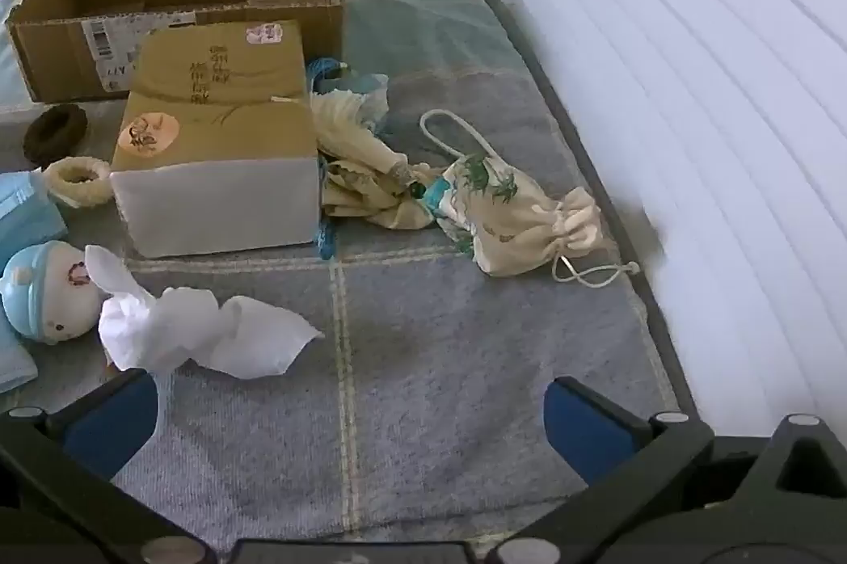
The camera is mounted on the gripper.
Q: Sweeping your eyes across from the right edge, would the brown scrunchie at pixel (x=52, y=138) be seen after or before the midpoint?
(A) after
(B) before
A: (A)
Q: Turning the camera which way, left or right, would succeed in moving the brown scrunchie toward the centre of the frame?
(A) right
(B) left
A: (B)
Q: Suppose the robot's fingers can barely span the brown scrunchie. Would they span the cardboard box at pixel (x=213, y=157)?
(A) yes
(B) no
A: (B)
Q: If the cardboard box at pixel (x=213, y=157) and the brown scrunchie were each laid flat in a case, which would need the shorter case, the cardboard box at pixel (x=213, y=157) or the brown scrunchie?
(A) the cardboard box
(B) the brown scrunchie
A: (B)
